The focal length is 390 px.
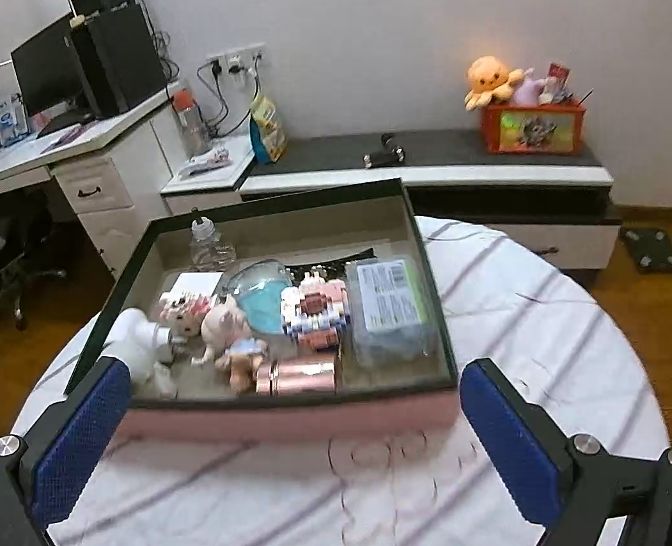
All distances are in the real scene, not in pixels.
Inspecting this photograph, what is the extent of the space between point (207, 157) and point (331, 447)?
1339mm

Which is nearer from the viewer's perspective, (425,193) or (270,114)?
(425,193)

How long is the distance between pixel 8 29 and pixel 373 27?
6.033 ft

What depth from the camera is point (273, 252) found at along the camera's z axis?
41.8 centimetres

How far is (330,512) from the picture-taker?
0.709 feet

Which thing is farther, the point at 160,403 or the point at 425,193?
the point at 425,193

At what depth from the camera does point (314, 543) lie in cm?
20.1

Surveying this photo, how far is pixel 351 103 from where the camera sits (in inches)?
52.25

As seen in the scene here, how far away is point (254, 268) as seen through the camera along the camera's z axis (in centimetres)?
38.7

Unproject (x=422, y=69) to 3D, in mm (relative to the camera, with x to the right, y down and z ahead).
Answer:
(310, -685, 1198)

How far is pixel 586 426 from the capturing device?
0.219 meters

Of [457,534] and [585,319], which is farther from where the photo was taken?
[585,319]

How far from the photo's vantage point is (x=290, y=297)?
0.995 feet

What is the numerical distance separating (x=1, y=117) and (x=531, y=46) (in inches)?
103.80

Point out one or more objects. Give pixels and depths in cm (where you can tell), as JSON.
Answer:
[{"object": "round table", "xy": [364, 529], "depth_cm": 20.5}, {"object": "red box", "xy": [533, 129], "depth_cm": 105.3}, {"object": "low cabinet", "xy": [460, 174], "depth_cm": 107.8}, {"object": "clear bottle", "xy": [211, 247]}, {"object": "white card", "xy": [193, 289], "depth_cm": 35.5}, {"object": "little doll", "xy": [230, 334], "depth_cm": 29.8}]

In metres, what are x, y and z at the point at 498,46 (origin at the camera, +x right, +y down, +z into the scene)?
(0.566, -0.739, 1.082)

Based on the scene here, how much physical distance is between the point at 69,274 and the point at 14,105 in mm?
1035

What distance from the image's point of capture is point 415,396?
0.218m
